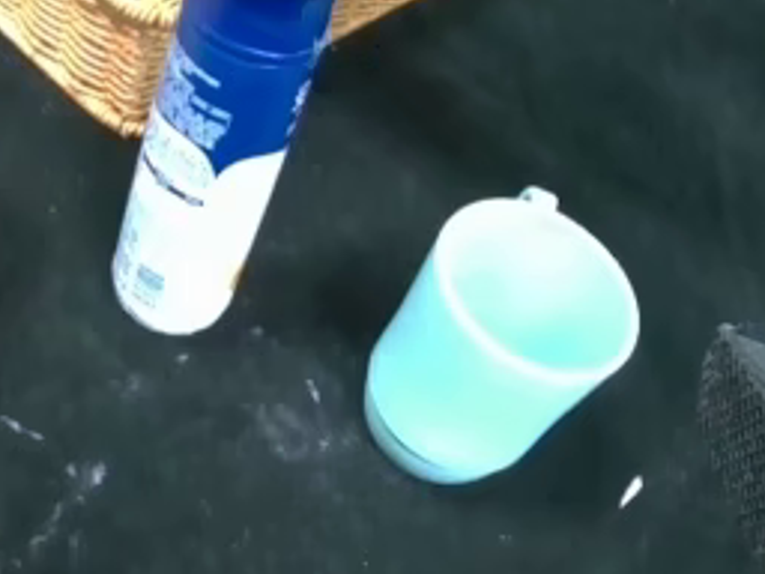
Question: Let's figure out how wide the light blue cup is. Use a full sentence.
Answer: From the image, the width of the light blue cup is estimated at 7.1cm.

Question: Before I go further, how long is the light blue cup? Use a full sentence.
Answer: Along its longest axis, the light blue cup measures 11.3cm.

